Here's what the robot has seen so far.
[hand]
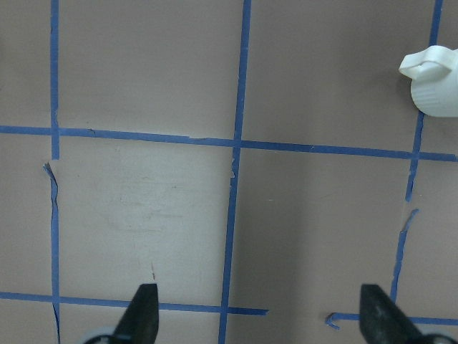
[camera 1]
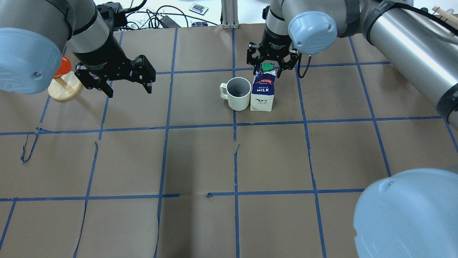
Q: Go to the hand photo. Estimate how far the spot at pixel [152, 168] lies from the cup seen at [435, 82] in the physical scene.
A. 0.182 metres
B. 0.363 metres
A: B
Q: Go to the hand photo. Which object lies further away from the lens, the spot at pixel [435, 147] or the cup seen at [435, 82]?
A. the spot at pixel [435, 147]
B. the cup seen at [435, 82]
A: A
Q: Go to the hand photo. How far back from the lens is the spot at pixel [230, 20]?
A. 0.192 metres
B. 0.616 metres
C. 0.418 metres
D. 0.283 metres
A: C
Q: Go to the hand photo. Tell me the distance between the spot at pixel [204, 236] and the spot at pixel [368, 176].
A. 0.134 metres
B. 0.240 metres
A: B
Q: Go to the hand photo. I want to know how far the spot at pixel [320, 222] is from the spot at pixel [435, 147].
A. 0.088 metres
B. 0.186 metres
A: B
